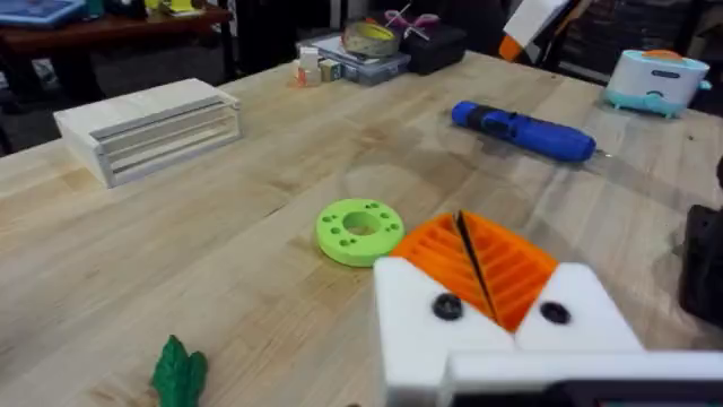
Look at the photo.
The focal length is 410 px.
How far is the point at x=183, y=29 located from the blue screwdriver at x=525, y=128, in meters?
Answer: 1.229m.
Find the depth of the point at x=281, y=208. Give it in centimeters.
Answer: 45.3cm.
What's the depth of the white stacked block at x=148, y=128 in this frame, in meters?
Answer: 0.487m.
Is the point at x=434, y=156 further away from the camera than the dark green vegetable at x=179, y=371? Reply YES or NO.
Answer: YES.
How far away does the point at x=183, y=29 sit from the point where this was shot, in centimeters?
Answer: 136.5cm.
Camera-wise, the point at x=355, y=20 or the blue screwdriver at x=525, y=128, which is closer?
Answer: The blue screwdriver at x=525, y=128.
